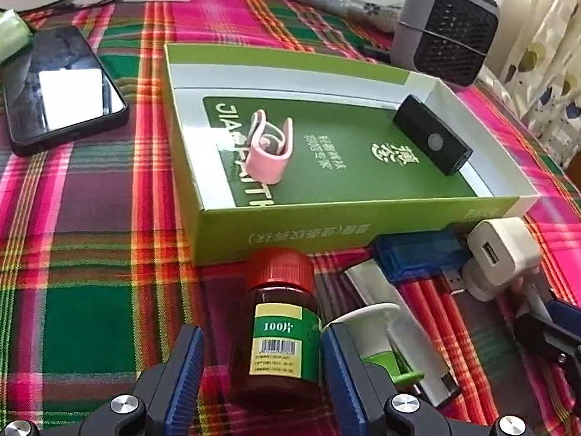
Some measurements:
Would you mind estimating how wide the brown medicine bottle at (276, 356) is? 2.7 cm
